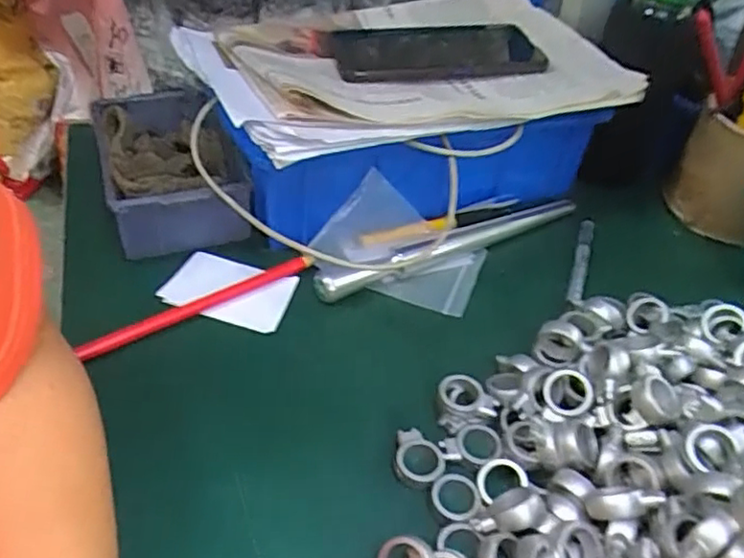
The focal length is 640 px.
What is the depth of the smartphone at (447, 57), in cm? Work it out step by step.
Edges: (330, 57), (540, 49)
Physical size parallel to the image plane ≈ 16.5 cm
Apparent size = √((540 - 330)² + (57 - 49)²) = 210 px
Depth = focal length · physical size / apparent size = 640 · 16.5 / 210 = 50.3 cm
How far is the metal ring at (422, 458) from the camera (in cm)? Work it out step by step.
Edges: (417, 429), (417, 487)
Physical size parallel to the image plane ≈ 3.1 cm
Apparent size = 487 - 429 = 58 px
Depth = focal length · physical size / apparent size = 640 · 3.1 / 58 = 34.2 cm
